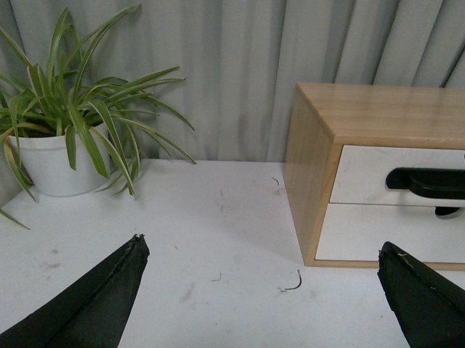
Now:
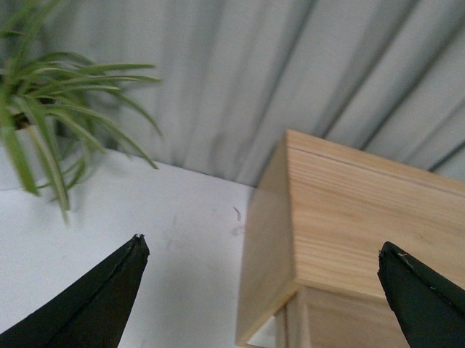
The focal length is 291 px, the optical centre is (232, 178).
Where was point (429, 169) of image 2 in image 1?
[434, 90]
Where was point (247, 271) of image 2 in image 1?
[297, 205]
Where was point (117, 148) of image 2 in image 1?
[158, 154]
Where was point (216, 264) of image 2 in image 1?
[268, 216]
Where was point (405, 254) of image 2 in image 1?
on the gripper
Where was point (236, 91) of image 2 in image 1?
[247, 69]
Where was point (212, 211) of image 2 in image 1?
[252, 183]
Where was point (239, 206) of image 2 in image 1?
[275, 176]
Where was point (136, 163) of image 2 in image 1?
[177, 163]
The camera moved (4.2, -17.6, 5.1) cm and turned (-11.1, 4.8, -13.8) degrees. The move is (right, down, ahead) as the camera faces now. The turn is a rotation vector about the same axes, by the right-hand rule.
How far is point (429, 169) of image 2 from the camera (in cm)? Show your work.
Match in image 1: (434, 90)
Lens distortion: small
With the camera's turn undone = (434, 90) rotated by (11.1, -4.8, 13.8) degrees = (432, 82)
Parallax in y = 82 − 169 = -87 px
Pixels from centre = 82 − 178 = -96 px
Depth = (focal length × move down − pixels from centre × move ahead) ÷ parallax = (291 × (-17.6) − (-96) × 5.1) ÷ (-87) = (-5121.6 − (-489.6)) ÷ (-87) = -4632 ÷ (-87) = 53.2 cm
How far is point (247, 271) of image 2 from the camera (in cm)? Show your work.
Match in image 1: (297, 205)
Lens distortion: small
With the camera's turn undone = (297, 205) rotated by (11.1, -4.8, 13.8) degrees = (270, 161)
Parallax in y = 161 − 271 = -110 px
Pixels from centre = 161 − 178 = -17 px
Depth = (focal length × move down − pixels from centre × move ahead) ÷ parallax = (291 × (-17.6) − (-17) × 5.1) ÷ (-110) = (-5121.6 − (-86.7)) ÷ (-110) = -5034.9 ÷ (-110) = 45.8 cm
